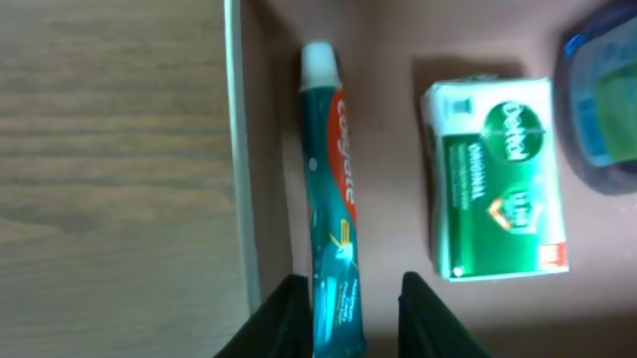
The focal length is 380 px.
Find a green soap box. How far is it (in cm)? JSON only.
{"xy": [501, 174], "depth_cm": 16.0}
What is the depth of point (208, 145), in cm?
19.0
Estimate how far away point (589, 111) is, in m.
0.167
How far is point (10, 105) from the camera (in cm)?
18.9
